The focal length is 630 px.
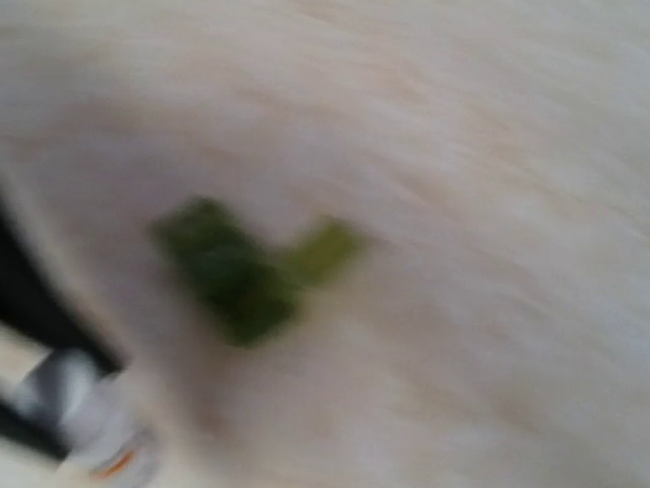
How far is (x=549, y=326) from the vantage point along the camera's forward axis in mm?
303

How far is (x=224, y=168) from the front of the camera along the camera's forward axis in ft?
1.301

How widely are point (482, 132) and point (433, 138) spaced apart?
0.103 ft

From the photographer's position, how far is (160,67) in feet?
1.549

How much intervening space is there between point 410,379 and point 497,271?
0.250ft

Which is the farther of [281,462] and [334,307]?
[334,307]

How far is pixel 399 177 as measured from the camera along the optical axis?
0.373 m

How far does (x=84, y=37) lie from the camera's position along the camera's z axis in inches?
20.36

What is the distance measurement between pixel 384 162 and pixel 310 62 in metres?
0.116

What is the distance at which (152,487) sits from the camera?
0.283 meters

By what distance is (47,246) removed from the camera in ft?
1.247

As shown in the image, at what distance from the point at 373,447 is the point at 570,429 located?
0.090 m

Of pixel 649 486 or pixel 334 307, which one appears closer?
pixel 649 486

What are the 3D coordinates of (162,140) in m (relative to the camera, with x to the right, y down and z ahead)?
(-0.112, -0.071, 0.421)

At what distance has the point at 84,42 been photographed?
1.678 ft

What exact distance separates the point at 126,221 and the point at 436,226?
0.189m

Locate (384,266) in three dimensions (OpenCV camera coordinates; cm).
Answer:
(3.2, 1.2, 33.8)

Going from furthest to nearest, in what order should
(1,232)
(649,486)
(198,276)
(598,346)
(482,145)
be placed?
(482,145) → (198,276) → (598,346) → (649,486) → (1,232)

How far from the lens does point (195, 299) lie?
1.121 feet

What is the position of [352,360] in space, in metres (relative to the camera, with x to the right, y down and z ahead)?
(0.014, 0.057, 0.309)

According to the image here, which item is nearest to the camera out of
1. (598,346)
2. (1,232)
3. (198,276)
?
(1,232)

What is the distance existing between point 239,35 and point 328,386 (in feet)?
0.994

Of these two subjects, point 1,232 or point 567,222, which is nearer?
point 1,232
